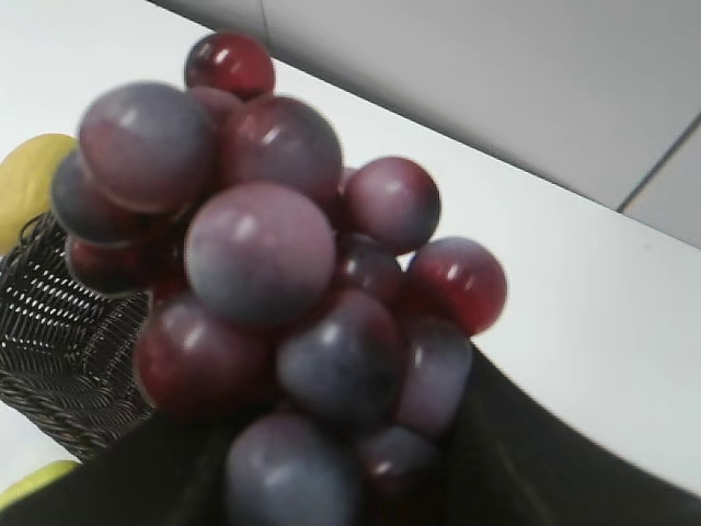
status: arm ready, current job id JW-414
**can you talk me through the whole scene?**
a bunch of dark red and purple grapes fills much of the view, right up close to the camera, with blurry dark gripper fingers at the bottom. behind it on the left is a black woven basket, with a yellow fruit-like object by it and part of a yellow-green one near the bottom corner. it's all over a white surface with a pale grey panel behind.

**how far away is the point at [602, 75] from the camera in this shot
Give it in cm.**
The camera is 35.7 centimeters from the point at [602, 75].

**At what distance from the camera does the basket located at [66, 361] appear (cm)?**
The camera is 40.8 centimeters from the basket located at [66, 361].

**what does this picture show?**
a close-up of a bunch of dark red grapes at a gripper, with a black woven basket on a white surface behind it.

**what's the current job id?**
it's JW-414

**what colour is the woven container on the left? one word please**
black

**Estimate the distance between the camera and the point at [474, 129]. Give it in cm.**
Somewhere near 46.8 centimeters.

